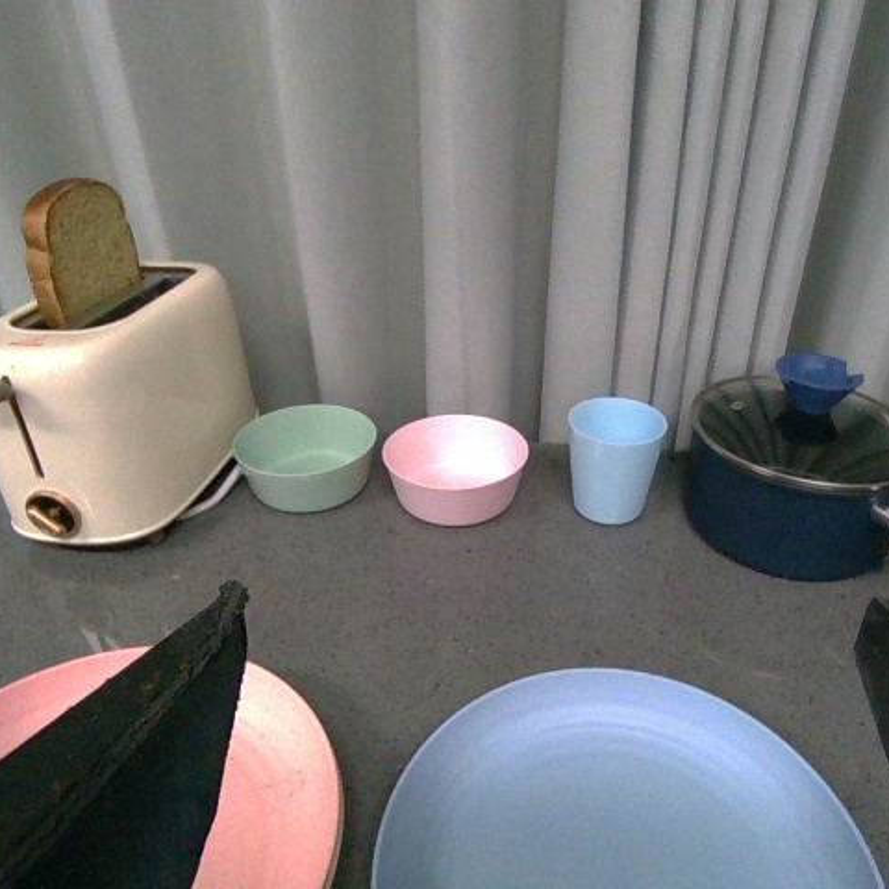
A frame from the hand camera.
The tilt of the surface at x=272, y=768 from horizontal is 24 deg.
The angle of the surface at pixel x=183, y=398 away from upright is 3 deg.
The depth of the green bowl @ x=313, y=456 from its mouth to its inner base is 36 mm.
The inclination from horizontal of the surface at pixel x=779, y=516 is 86 deg.
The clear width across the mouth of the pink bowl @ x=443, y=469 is 113 mm.
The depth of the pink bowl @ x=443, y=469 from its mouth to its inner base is 39 mm.
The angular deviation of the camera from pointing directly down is 60 deg.
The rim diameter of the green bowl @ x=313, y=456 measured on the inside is 110 mm.
